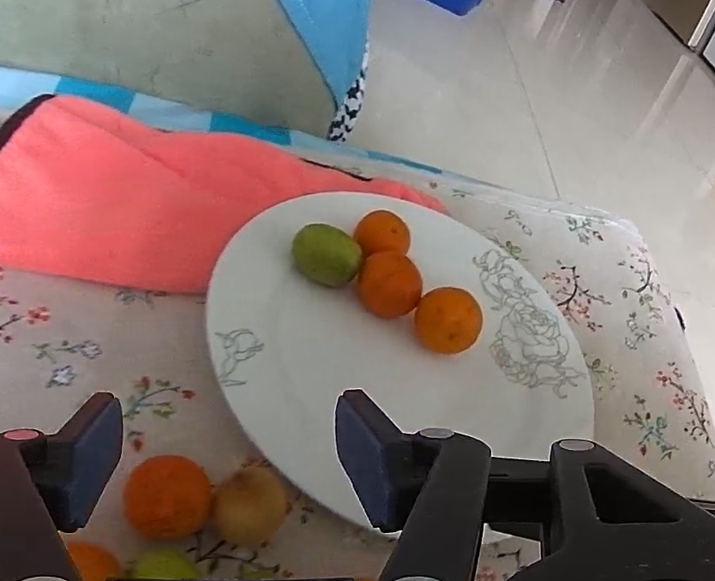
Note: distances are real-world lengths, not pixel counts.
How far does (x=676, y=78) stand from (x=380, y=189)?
7.715ft

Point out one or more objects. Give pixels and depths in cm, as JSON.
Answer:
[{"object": "yellowish fruit", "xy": [251, 505], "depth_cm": 21.5}, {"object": "loose orange", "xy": [168, 496], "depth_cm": 20.5}, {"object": "pink towel", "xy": [129, 200], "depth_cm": 29.3}]

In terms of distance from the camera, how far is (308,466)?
0.243 m

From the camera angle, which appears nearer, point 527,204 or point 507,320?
point 507,320

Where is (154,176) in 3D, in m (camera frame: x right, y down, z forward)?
(-0.102, -0.058, 0.308)

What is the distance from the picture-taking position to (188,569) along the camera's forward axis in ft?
0.633

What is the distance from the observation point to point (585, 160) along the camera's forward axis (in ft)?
4.424

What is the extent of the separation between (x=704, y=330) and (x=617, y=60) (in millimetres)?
1301

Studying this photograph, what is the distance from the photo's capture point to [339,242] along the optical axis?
313 mm

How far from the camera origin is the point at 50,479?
94 mm

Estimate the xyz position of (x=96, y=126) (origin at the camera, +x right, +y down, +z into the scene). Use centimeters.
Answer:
(-13.8, -8.8, 31.3)

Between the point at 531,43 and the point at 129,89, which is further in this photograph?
the point at 531,43

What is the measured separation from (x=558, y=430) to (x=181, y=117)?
1.006ft

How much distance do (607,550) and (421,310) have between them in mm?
242

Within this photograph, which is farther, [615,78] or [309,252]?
[615,78]

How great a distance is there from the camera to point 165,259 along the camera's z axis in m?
0.291

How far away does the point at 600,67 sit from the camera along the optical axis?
1871 mm

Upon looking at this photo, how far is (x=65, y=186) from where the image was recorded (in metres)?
0.279
